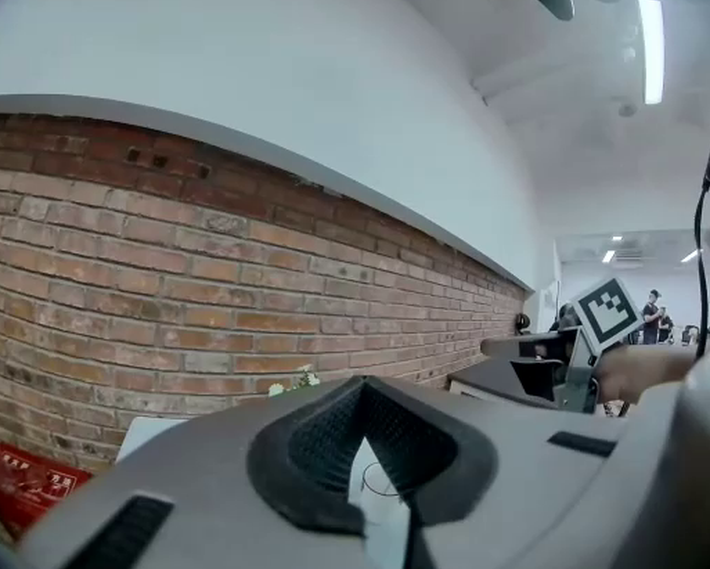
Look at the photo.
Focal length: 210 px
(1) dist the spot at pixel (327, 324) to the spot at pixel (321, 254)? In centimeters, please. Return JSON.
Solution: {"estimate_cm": 21.4}
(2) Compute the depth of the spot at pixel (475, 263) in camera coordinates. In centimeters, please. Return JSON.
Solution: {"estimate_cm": 120.0}
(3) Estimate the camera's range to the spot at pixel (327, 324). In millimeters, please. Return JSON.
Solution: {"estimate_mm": 627}
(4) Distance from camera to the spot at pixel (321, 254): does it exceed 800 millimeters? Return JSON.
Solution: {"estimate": false}
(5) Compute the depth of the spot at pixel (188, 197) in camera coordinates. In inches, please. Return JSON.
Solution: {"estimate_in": 15.7}
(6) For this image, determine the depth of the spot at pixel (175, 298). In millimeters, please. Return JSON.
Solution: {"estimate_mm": 395}
